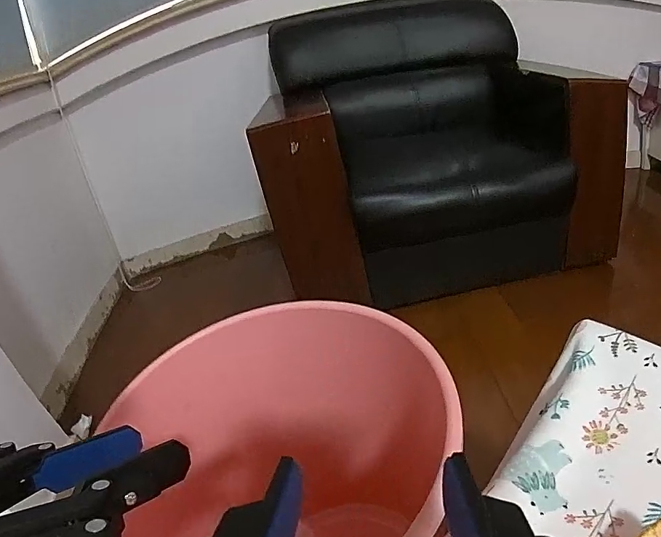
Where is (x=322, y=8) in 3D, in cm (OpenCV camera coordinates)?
(-5.0, -91.5, 137.0)

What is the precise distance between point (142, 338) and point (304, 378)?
1.19 meters

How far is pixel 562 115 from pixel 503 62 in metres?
0.47

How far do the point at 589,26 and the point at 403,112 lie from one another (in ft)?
3.20

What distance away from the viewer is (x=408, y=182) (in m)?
0.99

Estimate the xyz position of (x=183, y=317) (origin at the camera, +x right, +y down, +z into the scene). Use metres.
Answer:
(-0.478, 0.144, 1.395)

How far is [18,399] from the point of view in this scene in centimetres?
77.0

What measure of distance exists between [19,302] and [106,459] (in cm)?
126.1

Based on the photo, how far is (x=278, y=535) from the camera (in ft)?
0.27

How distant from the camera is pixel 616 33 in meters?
1.42

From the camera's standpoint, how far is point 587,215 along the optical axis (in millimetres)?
1018

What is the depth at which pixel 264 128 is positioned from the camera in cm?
89.4

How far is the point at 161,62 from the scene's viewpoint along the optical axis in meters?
1.44

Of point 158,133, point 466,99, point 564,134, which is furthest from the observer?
point 158,133

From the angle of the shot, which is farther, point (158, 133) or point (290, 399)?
point (158, 133)

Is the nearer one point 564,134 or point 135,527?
point 135,527

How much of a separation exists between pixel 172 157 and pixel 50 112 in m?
0.55

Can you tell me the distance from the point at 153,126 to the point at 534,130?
4.275ft

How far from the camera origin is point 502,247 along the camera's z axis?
1058 mm

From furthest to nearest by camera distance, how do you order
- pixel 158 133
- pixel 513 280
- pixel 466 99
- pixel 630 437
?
pixel 158 133
pixel 466 99
pixel 513 280
pixel 630 437

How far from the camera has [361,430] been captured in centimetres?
32.4

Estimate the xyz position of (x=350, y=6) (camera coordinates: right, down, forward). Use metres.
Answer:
(0.042, -0.913, 1.355)
